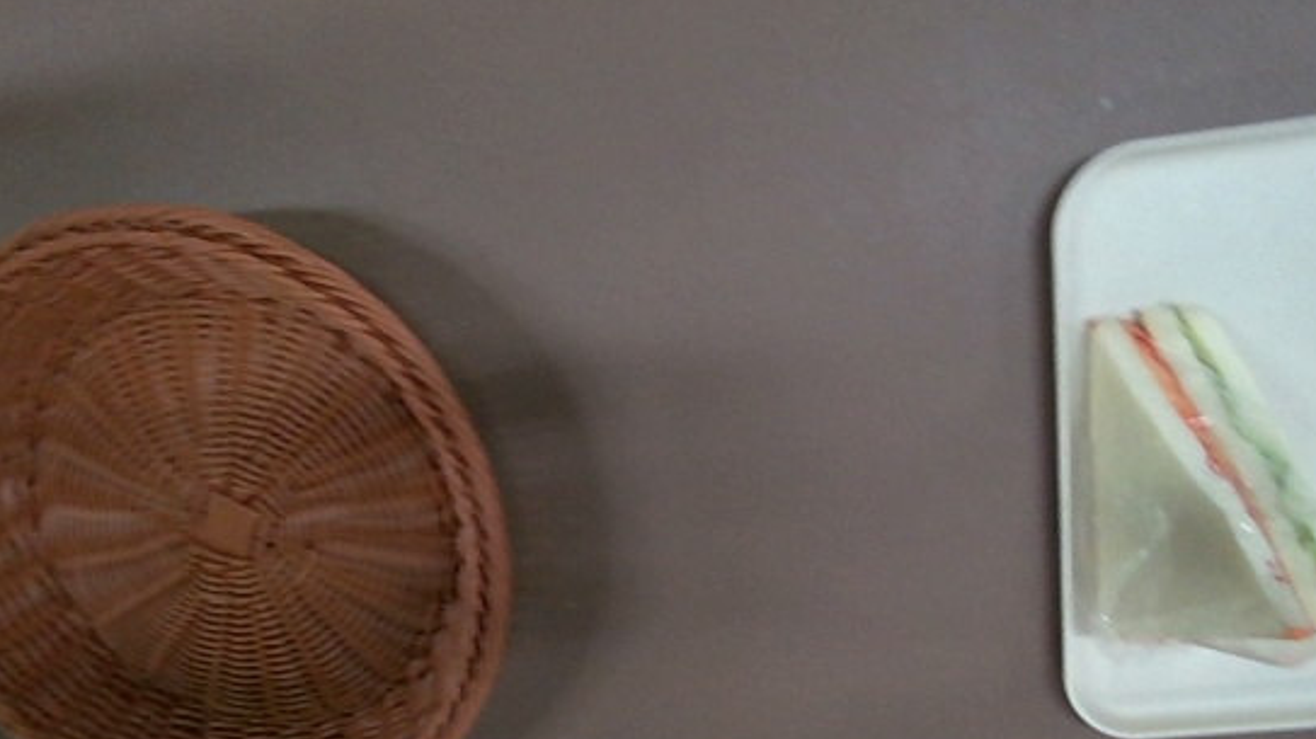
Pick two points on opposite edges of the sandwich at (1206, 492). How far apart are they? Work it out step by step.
Actual size ≈ 9.0 cm
Edges: (1093, 555), (1286, 448)
Size in pixels = √((1286 − 1093)² + (555 − 448)²) = 221 px
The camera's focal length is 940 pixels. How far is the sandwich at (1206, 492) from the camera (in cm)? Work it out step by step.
Distance from the camera = focal length × actual size / size in pixels = 940 × 9.0 / 221 = 38.3 cm
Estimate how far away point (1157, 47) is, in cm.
37.1
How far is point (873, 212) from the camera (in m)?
0.400
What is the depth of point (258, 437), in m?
0.436
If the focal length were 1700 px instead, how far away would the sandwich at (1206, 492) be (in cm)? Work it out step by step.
Distance from the camera = focal length × actual size / size in pixels = 1700 × 9.0 / 221 = 69.2 cm
